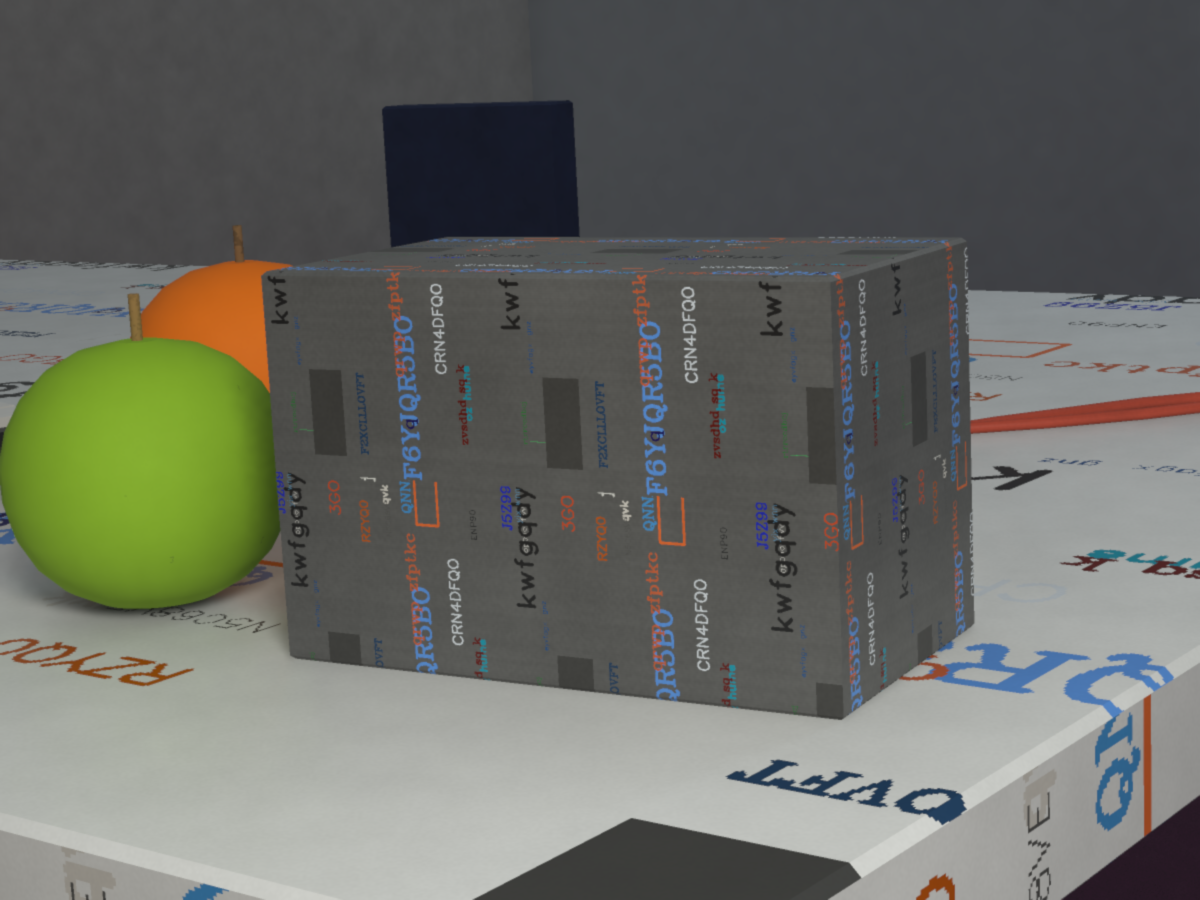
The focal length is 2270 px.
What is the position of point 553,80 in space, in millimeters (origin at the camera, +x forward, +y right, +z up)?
(5309, -109, 863)

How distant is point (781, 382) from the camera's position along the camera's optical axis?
39.0cm

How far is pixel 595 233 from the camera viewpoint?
5312mm

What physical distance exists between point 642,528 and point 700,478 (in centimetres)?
1.6

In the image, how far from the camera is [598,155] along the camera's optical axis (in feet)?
17.279

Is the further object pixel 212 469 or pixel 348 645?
pixel 212 469

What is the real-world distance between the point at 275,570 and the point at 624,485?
0.486 feet

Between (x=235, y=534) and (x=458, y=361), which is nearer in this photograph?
(x=458, y=361)

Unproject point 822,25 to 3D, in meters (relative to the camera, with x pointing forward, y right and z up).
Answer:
(4.838, 0.473, 0.903)

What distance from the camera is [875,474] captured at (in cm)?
40.3

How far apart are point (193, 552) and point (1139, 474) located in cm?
25.3

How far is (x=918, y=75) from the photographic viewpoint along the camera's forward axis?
471.7 cm

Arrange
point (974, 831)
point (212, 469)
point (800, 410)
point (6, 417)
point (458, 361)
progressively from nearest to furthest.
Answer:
point (974, 831) → point (800, 410) → point (458, 361) → point (212, 469) → point (6, 417)

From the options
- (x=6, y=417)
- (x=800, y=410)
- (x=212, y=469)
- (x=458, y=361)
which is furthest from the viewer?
(x=6, y=417)

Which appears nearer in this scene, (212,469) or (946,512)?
(946,512)

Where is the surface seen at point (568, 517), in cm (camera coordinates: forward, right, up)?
(41.6, -0.6, -1.2)

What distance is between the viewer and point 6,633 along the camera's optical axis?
486 millimetres

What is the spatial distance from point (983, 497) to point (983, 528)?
35mm

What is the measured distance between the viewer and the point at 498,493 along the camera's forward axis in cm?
42.2

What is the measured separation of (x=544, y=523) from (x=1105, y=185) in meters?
4.243

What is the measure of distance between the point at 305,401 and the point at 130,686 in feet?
0.212

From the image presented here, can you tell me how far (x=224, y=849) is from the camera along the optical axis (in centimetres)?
34.8

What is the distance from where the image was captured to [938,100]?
15.416 feet
